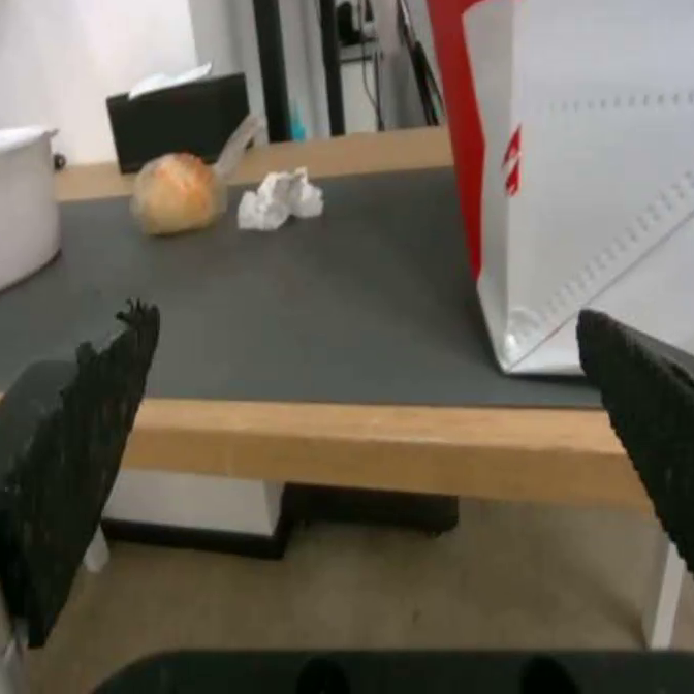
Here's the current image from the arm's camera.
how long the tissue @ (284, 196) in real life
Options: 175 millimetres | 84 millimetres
84 millimetres
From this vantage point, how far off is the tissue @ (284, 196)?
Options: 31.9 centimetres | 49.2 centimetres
49.2 centimetres
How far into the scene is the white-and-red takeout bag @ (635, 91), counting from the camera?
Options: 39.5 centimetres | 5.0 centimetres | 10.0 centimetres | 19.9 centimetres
19.9 centimetres
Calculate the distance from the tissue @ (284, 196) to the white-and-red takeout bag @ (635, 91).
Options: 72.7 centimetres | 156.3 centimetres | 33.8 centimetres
33.8 centimetres
